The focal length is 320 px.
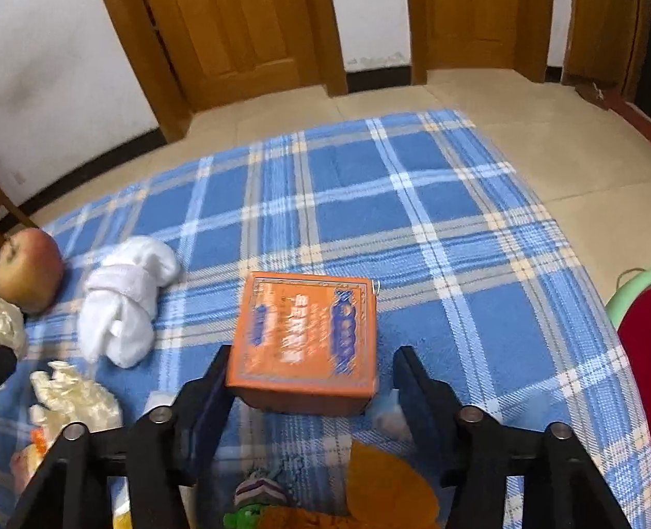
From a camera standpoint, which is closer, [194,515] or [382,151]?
[194,515]

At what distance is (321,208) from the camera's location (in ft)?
0.664

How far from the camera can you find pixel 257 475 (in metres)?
0.114

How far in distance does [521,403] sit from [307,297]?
0.107 metres

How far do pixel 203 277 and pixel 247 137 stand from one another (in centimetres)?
134.8

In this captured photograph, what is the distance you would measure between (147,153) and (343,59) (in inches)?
45.25

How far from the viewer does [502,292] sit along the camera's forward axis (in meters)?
0.148

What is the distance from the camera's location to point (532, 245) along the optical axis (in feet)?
0.527

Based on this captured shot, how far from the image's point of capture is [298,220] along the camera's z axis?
20.0 cm

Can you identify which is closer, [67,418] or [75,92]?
[67,418]

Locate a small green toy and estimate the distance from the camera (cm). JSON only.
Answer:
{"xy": [249, 514], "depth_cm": 8.7}

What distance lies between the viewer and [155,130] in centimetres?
141.2

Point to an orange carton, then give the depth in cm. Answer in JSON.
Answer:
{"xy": [305, 334], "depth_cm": 10.3}

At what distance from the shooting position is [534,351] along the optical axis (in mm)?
126

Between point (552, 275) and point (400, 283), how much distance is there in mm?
90

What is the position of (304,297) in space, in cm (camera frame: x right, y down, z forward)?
(-0.7, 1.1, 11.1)

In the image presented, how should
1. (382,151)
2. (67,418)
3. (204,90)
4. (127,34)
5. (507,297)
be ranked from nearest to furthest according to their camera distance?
1. (67,418)
2. (507,297)
3. (382,151)
4. (127,34)
5. (204,90)

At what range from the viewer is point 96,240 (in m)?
0.231

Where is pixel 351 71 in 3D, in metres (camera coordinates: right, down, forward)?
(0.132, -0.964, 1.385)
